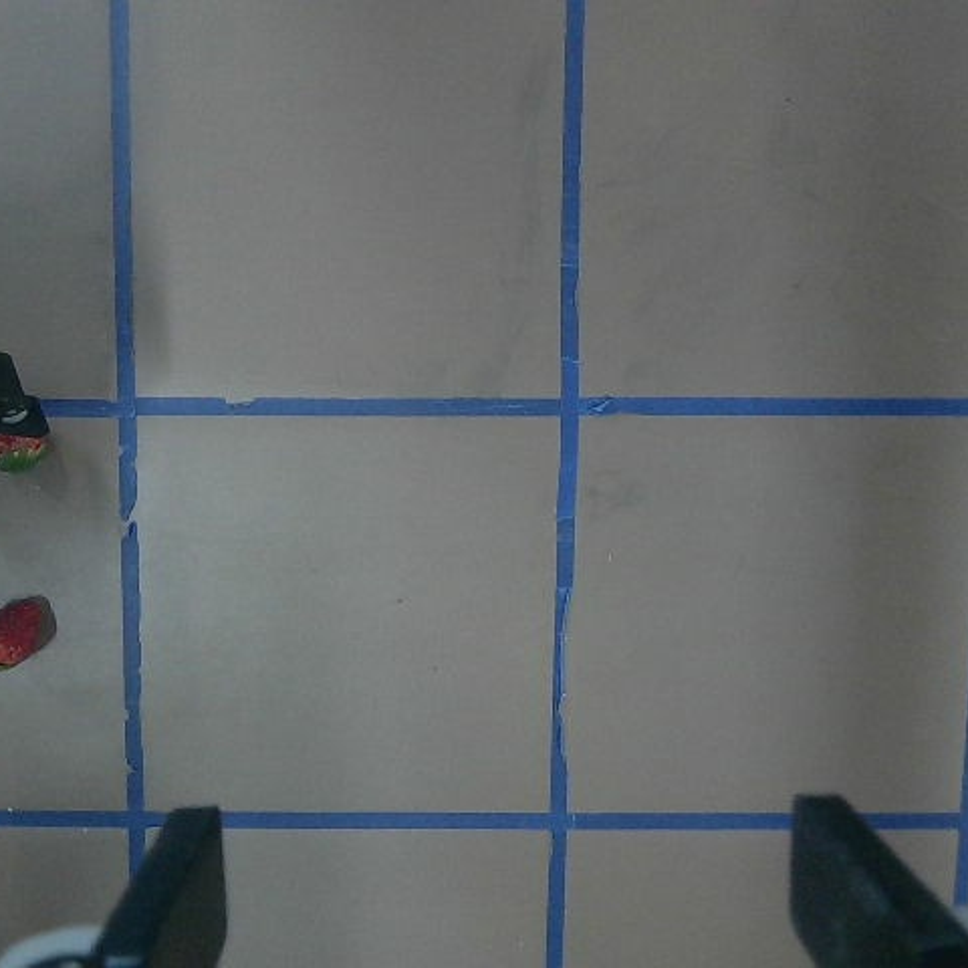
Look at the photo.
**Is the small red strawberry at (17, 630) less than 30 centimetres from where the fingers end?**
no

